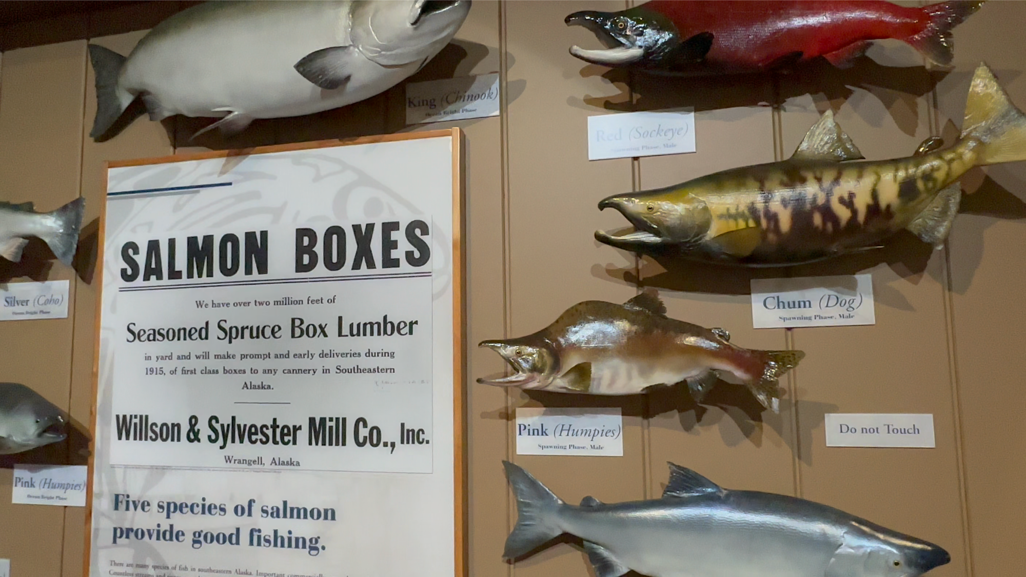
Question: I'd like the distance from the camera to the surface at (23, 252).
[1] 8.04 m
[2] 1.76 m
[3] 3.77 m
Answer: [2]

Question: Tell me the distance from the viewpoint to the mounted salmon model @ (637, 353).
[1] 0.46 m
[2] 0.79 m
[3] 1.38 m
Answer: [3]

Question: I want to know how far the mounted salmon model @ (637, 353) is from the label card @ (812, 301).
[1] 0.33 m
[2] 0.63 m
Answer: [1]

Question: please estimate depth for the label card @ (812, 301)
[1] 1.43 m
[2] 0.71 m
Answer: [1]

Question: Is the surface at (943, 322) at less than 3.4 m from the camera?
[1] Yes
[2] No
Answer: [1]

Question: Checking: how far is the surface at (913, 110) from my camera right now?
[1] 2.83 m
[2] 1.45 m
[3] 5.53 m
Answer: [2]

Question: What's the depth of the surface at (1006, 442) in this frame?
[1] 14.05 m
[2] 6.45 m
[3] 2.96 m
[4] 1.36 m
Answer: [4]

Question: Measure the surface at (913, 110) to the surface at (1006, 442), straight line.
[1] 1.05 m
[2] 0.58 m
[3] 0.18 m
[4] 0.32 m
Answer: [2]

